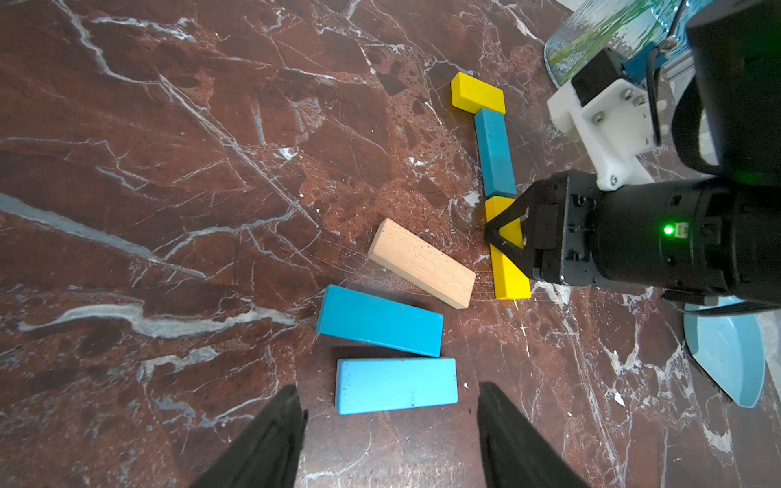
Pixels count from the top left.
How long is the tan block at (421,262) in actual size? 9.2 centimetres.
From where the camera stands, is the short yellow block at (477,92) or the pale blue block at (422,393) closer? The pale blue block.
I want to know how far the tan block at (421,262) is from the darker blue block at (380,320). 5.4 centimetres.
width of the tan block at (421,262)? 3.3 centimetres.
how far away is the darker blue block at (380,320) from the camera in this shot 18.8 centimetres.
